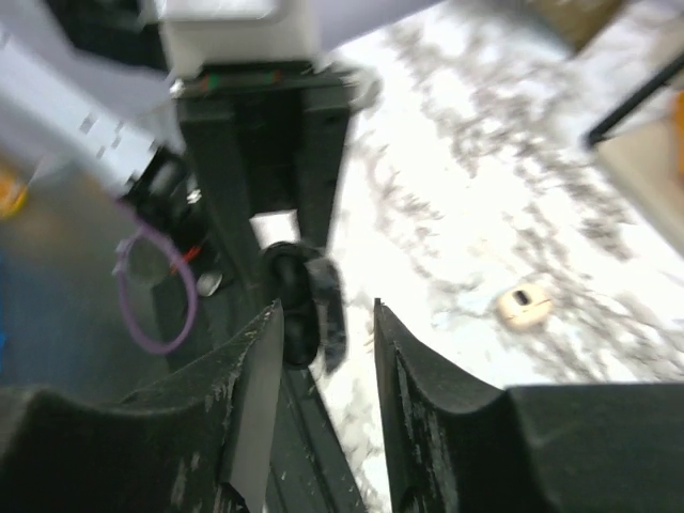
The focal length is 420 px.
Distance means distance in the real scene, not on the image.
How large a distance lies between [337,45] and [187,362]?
59.2cm

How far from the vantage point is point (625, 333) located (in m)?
0.441

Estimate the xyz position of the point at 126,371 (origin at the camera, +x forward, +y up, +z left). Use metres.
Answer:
(0.508, -0.137, 0.266)

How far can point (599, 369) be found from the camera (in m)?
0.430

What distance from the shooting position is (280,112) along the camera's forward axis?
0.182 metres

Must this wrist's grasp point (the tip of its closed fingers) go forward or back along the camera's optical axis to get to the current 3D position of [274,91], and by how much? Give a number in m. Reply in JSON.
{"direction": "forward", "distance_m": 0.022}

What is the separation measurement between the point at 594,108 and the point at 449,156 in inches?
8.52

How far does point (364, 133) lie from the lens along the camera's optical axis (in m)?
0.627

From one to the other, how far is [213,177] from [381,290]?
0.352m

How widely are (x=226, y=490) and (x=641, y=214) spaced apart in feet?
1.892

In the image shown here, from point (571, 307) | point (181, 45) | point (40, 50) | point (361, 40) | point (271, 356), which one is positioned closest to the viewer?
point (271, 356)

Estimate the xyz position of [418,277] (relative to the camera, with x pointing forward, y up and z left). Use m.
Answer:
(0.509, -0.022, -0.089)

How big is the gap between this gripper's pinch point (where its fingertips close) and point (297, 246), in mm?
63

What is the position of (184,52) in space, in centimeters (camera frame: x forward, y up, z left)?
(15.9, 7.9, 6.1)

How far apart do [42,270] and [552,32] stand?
86.0 cm

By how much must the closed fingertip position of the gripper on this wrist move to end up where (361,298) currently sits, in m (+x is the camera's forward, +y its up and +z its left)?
(0.359, -0.028, -0.026)

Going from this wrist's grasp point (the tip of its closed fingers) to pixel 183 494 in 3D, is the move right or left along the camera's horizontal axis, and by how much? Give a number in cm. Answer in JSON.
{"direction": "left", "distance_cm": 1.8}

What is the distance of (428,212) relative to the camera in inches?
21.58

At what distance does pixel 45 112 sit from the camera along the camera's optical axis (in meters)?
0.385

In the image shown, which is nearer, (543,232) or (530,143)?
(543,232)

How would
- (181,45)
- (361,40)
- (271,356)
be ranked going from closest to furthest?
(271,356), (181,45), (361,40)

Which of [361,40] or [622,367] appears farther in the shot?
[361,40]

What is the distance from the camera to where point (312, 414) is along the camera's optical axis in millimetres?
455

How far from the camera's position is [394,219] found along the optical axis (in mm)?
551

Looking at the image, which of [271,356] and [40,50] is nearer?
[271,356]

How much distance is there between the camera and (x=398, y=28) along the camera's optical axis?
0.728 meters

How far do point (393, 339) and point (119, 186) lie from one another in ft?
1.396
